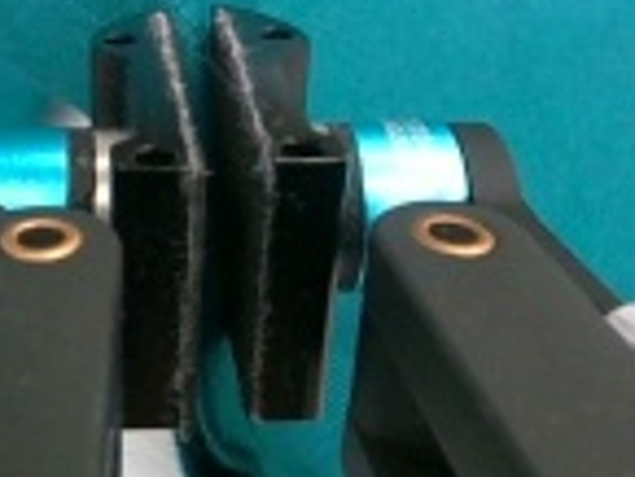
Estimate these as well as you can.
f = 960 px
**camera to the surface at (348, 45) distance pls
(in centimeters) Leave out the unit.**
17.8

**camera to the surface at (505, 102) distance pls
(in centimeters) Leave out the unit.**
17.9

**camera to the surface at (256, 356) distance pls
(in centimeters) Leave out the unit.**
9.6

